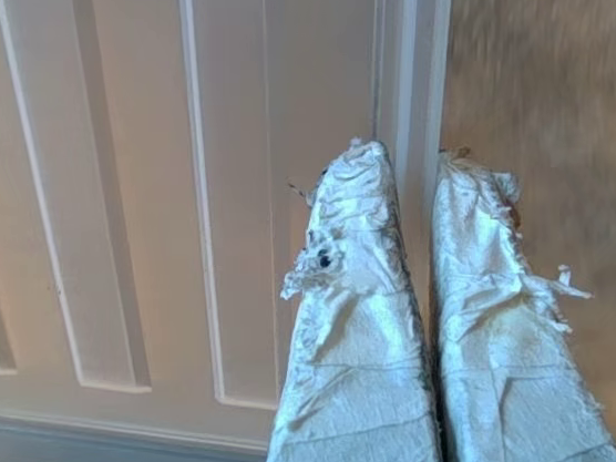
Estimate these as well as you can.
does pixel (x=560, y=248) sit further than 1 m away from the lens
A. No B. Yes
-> A.
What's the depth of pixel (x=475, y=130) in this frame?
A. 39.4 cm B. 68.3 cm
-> A.
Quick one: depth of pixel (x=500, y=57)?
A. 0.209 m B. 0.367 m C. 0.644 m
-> B.
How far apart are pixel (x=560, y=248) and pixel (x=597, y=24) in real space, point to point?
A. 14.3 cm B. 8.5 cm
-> A.
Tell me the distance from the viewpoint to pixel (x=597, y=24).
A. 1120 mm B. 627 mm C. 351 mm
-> C.
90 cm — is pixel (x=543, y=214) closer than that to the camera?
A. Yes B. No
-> A.
